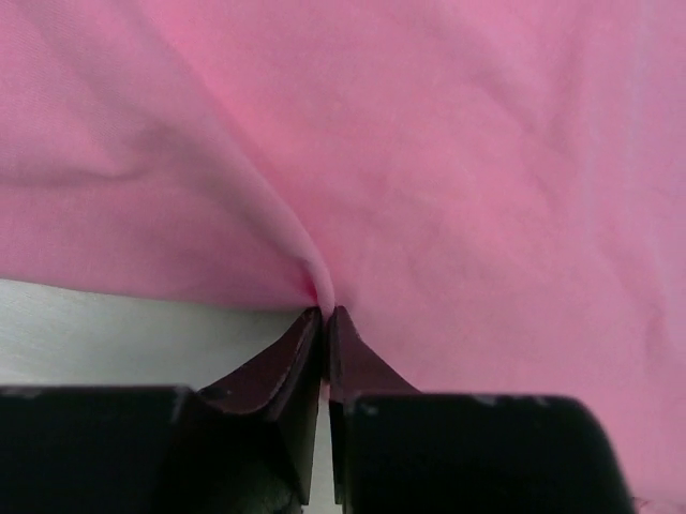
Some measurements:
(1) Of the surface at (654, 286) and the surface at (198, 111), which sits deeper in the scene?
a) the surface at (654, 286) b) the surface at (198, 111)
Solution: a
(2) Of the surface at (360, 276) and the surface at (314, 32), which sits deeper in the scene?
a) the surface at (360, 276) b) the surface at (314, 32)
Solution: a
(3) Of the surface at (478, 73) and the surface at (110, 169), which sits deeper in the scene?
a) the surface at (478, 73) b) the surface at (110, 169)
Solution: a
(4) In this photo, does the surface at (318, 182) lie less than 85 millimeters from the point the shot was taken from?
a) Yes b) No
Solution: b
